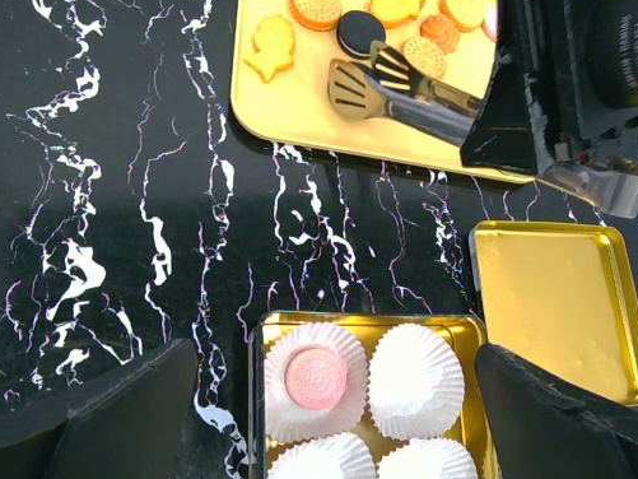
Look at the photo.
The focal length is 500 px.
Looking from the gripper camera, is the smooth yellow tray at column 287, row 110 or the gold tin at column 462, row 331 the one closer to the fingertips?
the gold tin
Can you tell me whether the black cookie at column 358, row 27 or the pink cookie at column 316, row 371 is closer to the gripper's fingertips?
the pink cookie
